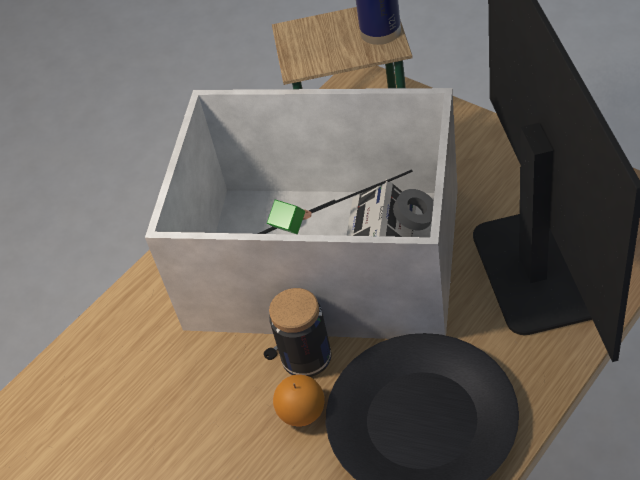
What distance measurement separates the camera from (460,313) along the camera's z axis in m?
1.516

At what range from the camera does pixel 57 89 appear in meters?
3.199

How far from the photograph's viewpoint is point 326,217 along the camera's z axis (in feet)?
5.485

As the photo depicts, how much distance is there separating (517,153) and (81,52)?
212.9cm

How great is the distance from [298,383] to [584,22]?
203.8 cm

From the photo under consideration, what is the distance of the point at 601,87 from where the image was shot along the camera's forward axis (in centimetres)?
287.1

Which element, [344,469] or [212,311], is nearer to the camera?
[344,469]

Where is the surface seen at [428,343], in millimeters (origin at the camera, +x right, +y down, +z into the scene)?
(156, 148, 1468)

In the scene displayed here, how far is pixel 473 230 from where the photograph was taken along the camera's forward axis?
5.299 ft

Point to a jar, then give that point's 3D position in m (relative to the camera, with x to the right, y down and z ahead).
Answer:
(300, 332), at (-0.027, 0.126, 1.396)

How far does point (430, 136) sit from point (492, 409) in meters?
0.436

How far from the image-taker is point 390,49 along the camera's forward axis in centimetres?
156.2

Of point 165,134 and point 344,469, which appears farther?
point 165,134

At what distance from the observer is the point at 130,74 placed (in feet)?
10.491

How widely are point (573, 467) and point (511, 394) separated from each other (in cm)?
84.3

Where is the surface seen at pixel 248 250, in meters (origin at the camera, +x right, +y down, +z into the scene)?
(-0.097, 0.014, 1.389)

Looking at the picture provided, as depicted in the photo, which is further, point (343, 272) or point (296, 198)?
point (296, 198)

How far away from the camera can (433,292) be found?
4.601ft
